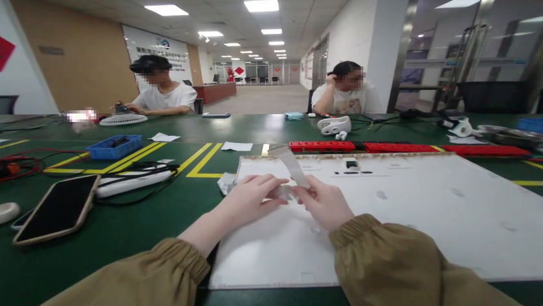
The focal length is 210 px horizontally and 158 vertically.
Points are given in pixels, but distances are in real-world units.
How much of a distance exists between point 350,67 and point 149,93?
5.109 ft

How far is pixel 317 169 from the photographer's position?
1.912 feet

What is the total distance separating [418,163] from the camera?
58.5 cm

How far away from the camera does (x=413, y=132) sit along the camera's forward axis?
1.003 meters

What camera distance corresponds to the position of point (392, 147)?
2.123 ft

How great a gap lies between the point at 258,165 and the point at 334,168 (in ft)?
0.666

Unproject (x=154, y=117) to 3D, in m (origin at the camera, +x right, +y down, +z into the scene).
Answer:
(-0.737, -0.296, 1.275)

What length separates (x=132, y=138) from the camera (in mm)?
746

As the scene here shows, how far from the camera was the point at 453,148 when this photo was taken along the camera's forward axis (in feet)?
2.085

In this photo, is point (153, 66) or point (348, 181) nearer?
point (348, 181)

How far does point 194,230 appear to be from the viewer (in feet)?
1.051

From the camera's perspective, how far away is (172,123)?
150.0 cm

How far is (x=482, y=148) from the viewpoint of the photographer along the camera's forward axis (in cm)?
63.0

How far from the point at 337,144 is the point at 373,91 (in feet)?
3.224

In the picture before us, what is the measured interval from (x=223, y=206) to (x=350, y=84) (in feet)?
4.074

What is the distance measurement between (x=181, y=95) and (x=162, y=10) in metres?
4.032

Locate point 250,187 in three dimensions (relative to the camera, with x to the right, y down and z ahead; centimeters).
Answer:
(-3.6, 7.5, 36.9)

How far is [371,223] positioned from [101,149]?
2.493 feet

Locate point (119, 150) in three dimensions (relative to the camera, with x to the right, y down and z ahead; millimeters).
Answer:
(-487, -13, 671)
